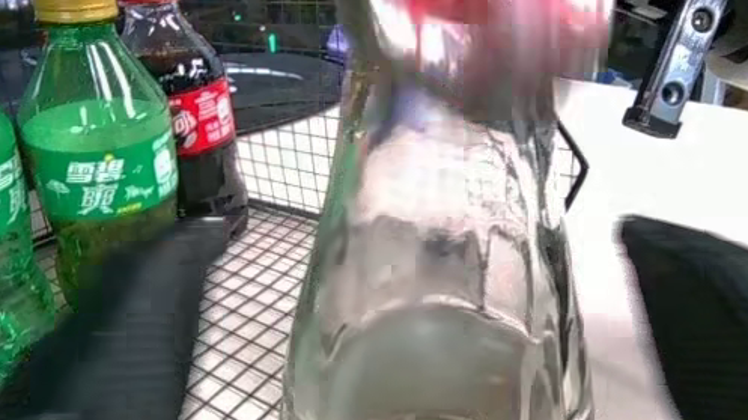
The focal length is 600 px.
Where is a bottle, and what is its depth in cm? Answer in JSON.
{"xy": [94, 116], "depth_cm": 23.5}
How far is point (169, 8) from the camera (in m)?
0.296
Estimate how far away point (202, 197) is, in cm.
32.5
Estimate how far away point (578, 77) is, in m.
0.071
